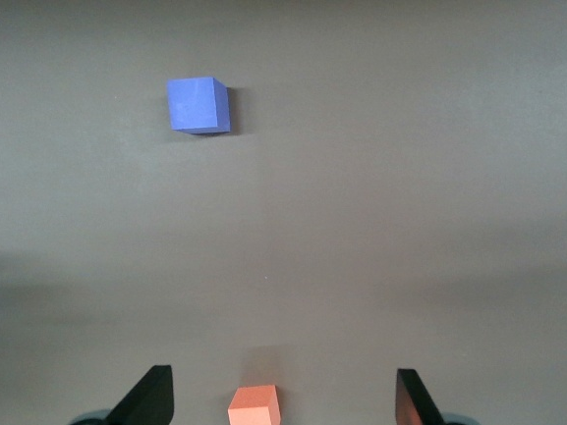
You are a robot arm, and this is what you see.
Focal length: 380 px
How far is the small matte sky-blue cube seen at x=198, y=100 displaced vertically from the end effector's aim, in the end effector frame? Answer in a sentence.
Viewed through the wrist-mounted camera, the small matte sky-blue cube seen at x=198, y=100 is displaced vertically from the gripper's boresight by 192 millimetres up.
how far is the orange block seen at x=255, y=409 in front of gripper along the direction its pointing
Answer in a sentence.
Measured along the approach axis, the fingertips are short of the orange block seen at x=255, y=409 by 356 millimetres.
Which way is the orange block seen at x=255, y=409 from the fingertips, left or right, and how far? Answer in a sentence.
Taken left-right from the claw, the orange block seen at x=255, y=409 is located 69 millimetres left.
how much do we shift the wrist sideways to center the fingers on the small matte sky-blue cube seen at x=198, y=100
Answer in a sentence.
For the fingers to line up with the small matte sky-blue cube seen at x=198, y=100, the hand should shift 129 millimetres left.
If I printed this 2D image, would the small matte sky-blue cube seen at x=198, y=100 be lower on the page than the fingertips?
No.
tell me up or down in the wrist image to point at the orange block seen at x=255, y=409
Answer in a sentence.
In this camera frame, the fingers aim at the orange block seen at x=255, y=409 once they move down.
